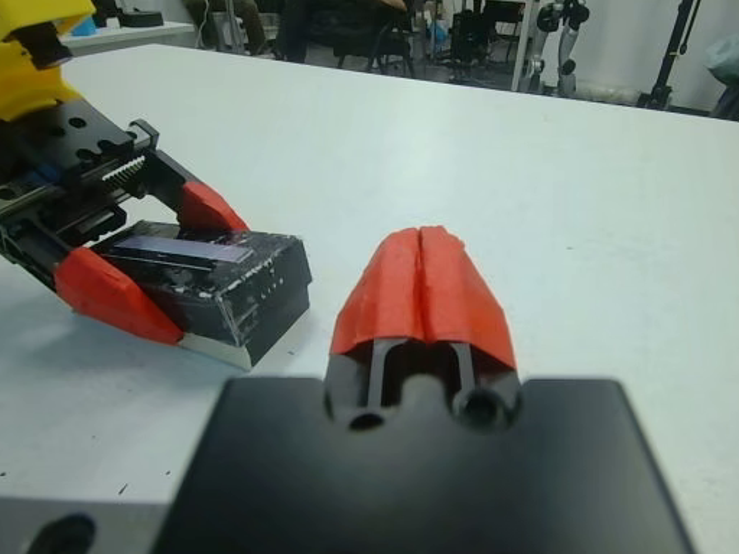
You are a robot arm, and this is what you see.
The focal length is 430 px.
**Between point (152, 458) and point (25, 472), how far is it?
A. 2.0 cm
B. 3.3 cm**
B

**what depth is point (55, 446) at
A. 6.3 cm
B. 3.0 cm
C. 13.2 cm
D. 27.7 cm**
C

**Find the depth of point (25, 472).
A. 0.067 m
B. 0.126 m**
B

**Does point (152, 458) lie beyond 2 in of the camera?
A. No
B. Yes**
B

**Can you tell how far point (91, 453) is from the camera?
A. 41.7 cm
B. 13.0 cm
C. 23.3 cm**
B

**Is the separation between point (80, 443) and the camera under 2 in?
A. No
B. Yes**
A

